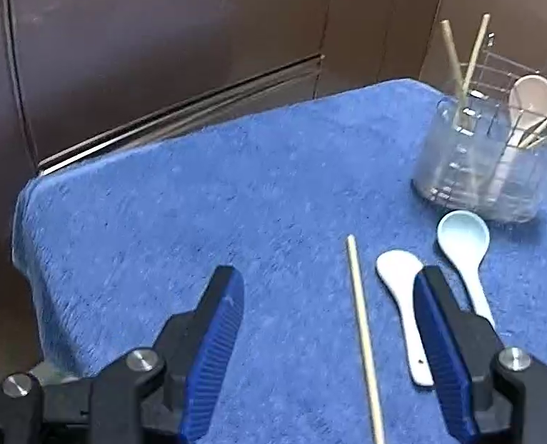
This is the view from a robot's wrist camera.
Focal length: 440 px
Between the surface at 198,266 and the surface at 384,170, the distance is 23.7 cm.
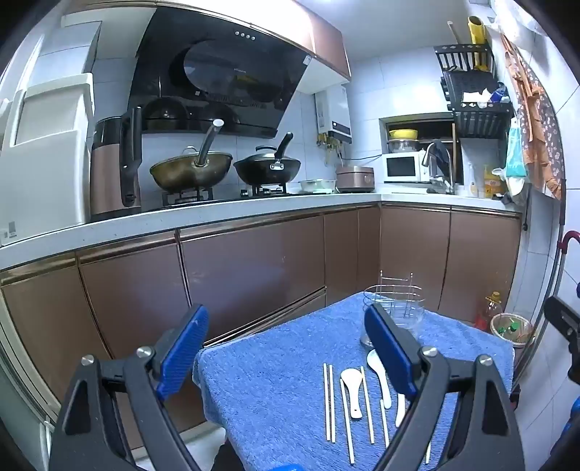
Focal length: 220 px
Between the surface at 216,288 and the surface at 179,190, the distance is 39.8 cm.
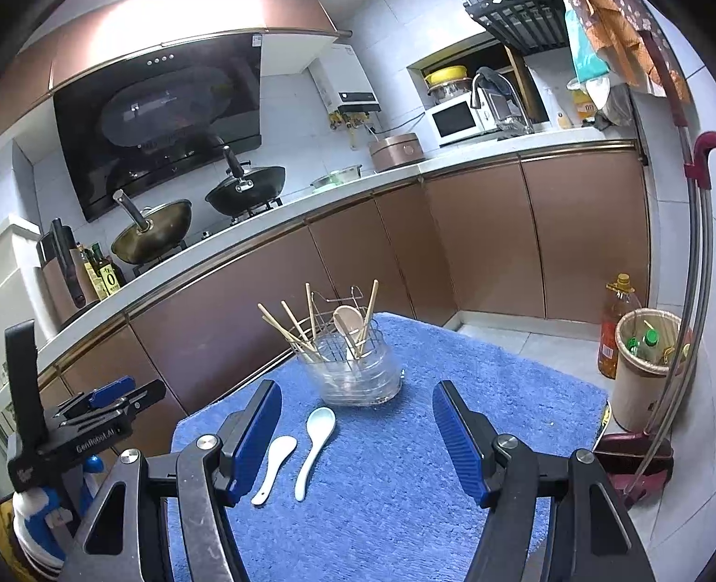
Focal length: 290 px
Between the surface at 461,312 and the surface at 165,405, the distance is 128.5 cm.
